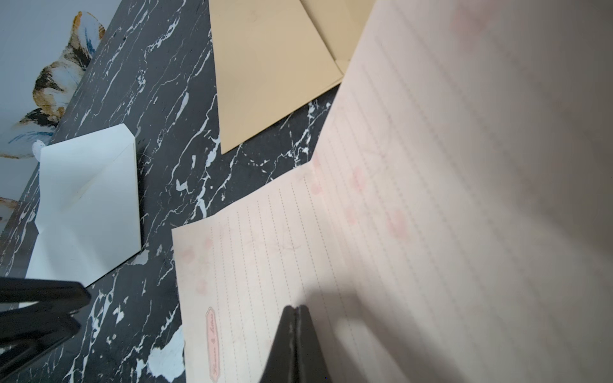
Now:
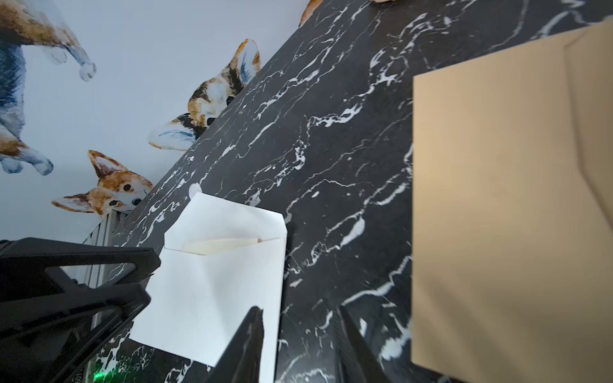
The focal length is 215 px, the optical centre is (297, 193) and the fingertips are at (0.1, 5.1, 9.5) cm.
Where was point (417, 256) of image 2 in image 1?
[220, 87]
